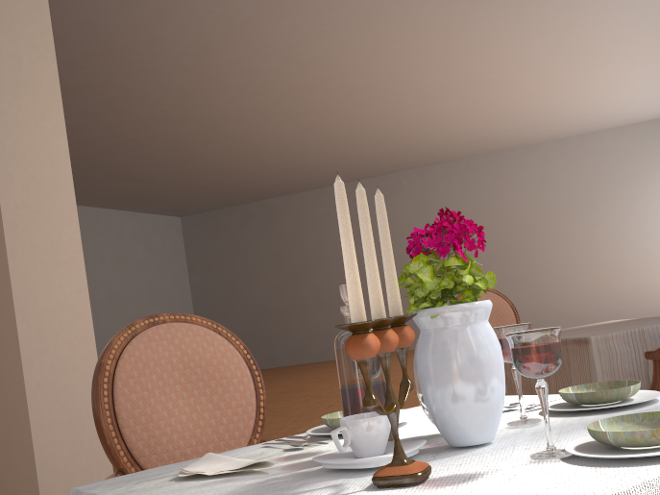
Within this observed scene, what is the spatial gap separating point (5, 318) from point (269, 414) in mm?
4483

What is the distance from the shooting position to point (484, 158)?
1855 cm

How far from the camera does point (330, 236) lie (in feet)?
65.1

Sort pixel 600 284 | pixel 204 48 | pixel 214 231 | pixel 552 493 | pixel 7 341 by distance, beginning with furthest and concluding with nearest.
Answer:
pixel 214 231, pixel 600 284, pixel 204 48, pixel 7 341, pixel 552 493

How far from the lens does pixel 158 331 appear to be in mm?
1852

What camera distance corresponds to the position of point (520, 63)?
38.7 feet

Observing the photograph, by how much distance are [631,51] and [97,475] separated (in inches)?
384

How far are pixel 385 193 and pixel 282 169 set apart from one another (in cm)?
324

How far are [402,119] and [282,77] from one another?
3713 mm

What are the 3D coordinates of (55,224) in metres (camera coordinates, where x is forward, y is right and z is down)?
(5.19, -1.65, -0.14)

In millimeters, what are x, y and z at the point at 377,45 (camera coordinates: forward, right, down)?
(10152, 557, -2362)

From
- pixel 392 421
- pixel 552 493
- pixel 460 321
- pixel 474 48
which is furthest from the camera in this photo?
pixel 474 48

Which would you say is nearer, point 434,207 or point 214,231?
point 434,207

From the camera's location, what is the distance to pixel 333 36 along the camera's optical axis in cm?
961

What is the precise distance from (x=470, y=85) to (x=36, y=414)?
363 inches

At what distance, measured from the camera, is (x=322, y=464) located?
3.35 feet

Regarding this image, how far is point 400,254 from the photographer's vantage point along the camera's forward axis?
756 inches

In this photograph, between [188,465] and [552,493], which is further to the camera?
[188,465]

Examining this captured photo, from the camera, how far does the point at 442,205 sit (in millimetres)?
18876

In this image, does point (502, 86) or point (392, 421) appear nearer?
point (392, 421)

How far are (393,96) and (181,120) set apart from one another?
3.08 meters

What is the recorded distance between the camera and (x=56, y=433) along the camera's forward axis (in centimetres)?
486

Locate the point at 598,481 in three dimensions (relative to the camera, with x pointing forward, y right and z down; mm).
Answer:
(758, 245, 212)
